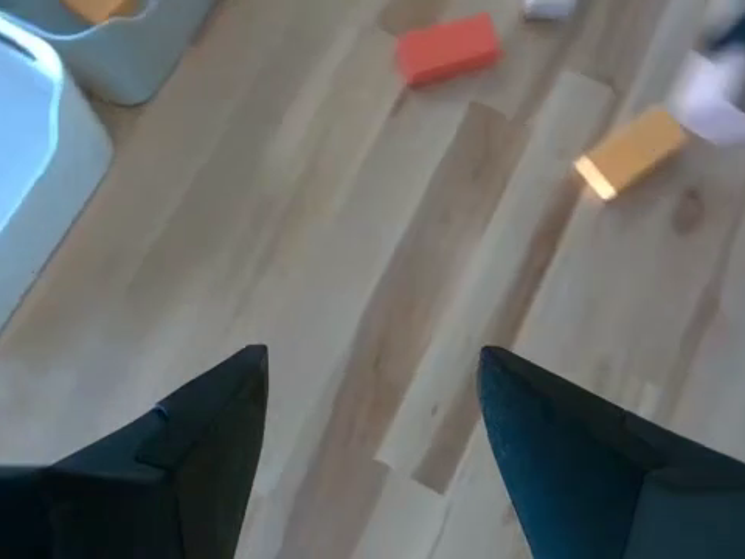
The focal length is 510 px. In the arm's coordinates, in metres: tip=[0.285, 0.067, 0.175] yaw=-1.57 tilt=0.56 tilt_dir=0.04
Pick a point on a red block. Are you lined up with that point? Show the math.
Red block: pixel (447, 48)
Going straight down, the gripper lands at: (362, 386)
Gap right in the image ≈ 0.055 m
Gap up in the image ≈ 0.207 m
Image right, in the arm's axes = (cos(yaw), sin(yaw)) = (cos(-1.57), sin(-1.57)) = (0.001, -1.000)
Image up, in the arm's axes = (-sin(yaw), cos(yaw)) = (1.000, 0.001)
Move = gap right · image right + gap up · image up = 0.055 · (0.001, -1.000) + 0.207 · (1.000, 0.001) = (0.207, -0.055) m
Goal = tip + move = (0.285, 0.067) + (0.207, -0.055) = (0.492, 0.012) m
Distance to move = √(0.207² + (-0.055)²) = 0.214 m
Lined up (within 0.02 m)? 0.214 ≥ 0.02, so no
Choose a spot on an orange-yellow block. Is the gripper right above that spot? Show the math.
Orange-yellow block: pixel (647, 140)
Going straight down, the gripper lands at: (362, 386)
Gap right in the image ≈ 0.173 m
Gap up in the image ≈ 0.145 m
Image right, in the arm's axes = (cos(yaw), sin(yaw)) = (cos(-1.57), sin(-1.57)) = (0.001, -1.000)
Image up, in the arm's axes = (-sin(yaw), cos(yaw)) = (1.000, 0.001)
Move = gap right · image right + gap up · image up = 0.173 · (0.001, -1.000) + 0.145 · (1.000, 0.001) = (0.145, -0.173) m
Goal = tip + move = (0.285, 0.067) + (0.145, -0.173) = (0.430, -0.106) m
Distance to move = √(0.145² + (-0.173)²) = 0.226 m
Lined up (within 0.02 m)? 0.226 ≥ 0.02, so no
